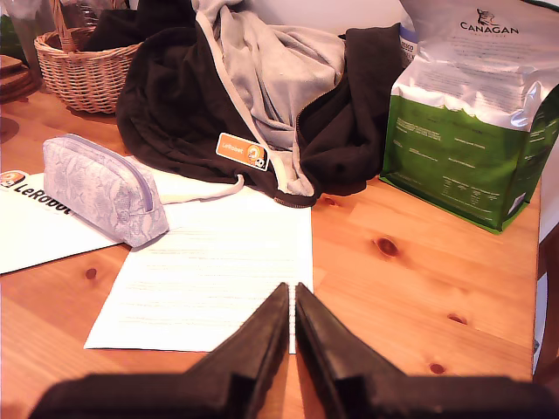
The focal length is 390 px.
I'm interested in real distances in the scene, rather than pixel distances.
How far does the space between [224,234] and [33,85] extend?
669mm

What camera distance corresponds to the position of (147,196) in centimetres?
44.2

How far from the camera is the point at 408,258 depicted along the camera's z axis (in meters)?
0.451

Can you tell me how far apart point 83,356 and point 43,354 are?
0.119 feet

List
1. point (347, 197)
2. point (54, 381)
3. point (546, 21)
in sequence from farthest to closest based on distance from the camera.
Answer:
1. point (347, 197)
2. point (546, 21)
3. point (54, 381)

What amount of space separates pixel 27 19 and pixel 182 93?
424 millimetres

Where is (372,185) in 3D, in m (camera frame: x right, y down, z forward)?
(0.126, -0.038, 0.569)

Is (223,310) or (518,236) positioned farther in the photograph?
(518,236)

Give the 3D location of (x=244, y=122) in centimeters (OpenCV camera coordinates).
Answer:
(-6.4, -13.8, 61.2)

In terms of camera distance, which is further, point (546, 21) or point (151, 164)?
point (151, 164)

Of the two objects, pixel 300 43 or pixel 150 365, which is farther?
pixel 300 43

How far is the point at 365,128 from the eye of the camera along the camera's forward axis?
521mm

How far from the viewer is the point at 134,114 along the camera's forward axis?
627mm

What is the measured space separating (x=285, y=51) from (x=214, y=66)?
11.3 centimetres

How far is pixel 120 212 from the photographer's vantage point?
431mm

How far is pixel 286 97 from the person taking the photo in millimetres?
580

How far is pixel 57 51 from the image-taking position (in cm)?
67.2

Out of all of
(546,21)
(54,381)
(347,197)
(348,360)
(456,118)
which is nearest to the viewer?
(348,360)

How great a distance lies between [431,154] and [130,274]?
15.13 inches

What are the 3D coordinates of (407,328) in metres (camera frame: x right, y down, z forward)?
(0.116, 0.111, 0.377)

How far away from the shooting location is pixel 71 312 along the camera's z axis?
1.268 ft

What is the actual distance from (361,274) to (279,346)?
1.121ft

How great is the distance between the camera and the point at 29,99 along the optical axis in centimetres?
79.7
